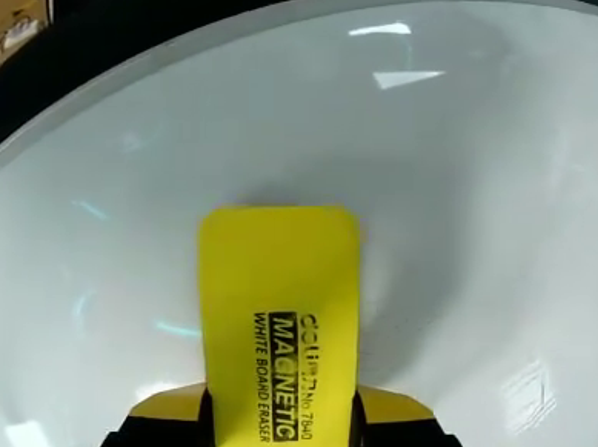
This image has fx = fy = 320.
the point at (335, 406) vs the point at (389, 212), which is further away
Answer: point at (389, 212)
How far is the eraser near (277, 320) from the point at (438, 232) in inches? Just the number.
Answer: 3.2
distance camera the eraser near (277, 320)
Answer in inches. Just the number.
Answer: 3.4
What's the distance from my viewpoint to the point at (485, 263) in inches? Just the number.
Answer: 5.0
